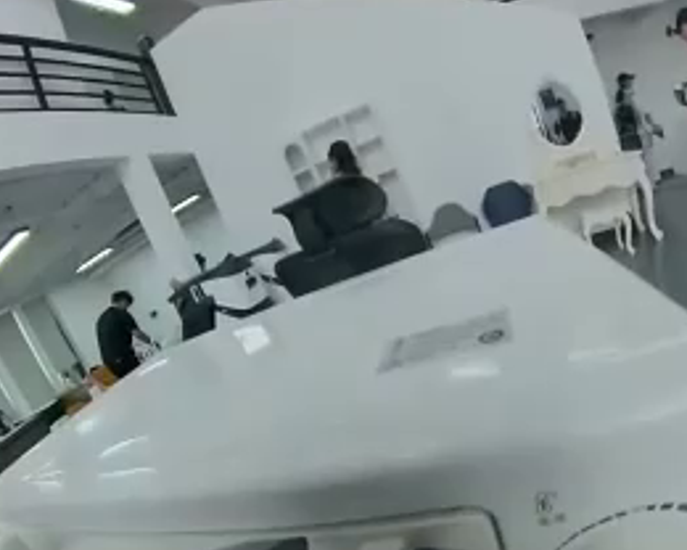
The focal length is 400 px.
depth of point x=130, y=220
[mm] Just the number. 5937
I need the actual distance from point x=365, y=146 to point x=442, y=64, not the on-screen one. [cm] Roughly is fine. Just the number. 103
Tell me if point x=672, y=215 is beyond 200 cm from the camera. Yes.
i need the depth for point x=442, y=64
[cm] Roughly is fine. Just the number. 346
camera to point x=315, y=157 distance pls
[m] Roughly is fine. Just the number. 3.85
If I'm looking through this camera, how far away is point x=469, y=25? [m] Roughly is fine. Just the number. 3.37
